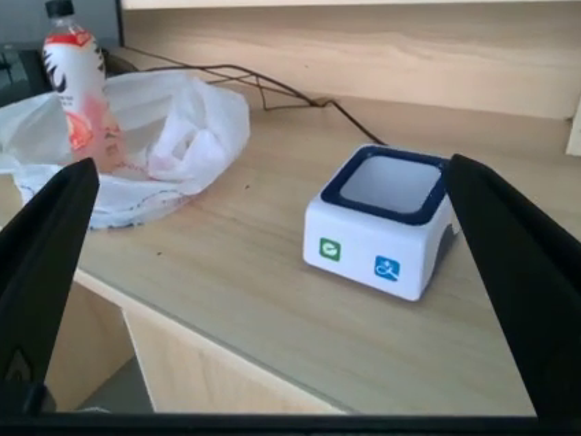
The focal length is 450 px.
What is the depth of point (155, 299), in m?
0.376
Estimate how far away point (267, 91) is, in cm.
77.9
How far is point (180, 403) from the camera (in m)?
0.434
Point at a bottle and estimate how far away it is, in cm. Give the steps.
Pixel: (71, 52)
Edge pixels: (57, 93), (104, 79)
Apparent span = sqrt((104 - 57)^2 + (93 - 79)^2) = 49 px
Real span: about 5.8 cm
Distance = focal length * real span / apparent span = 450 * 5.8 / 49 = 53.3 cm
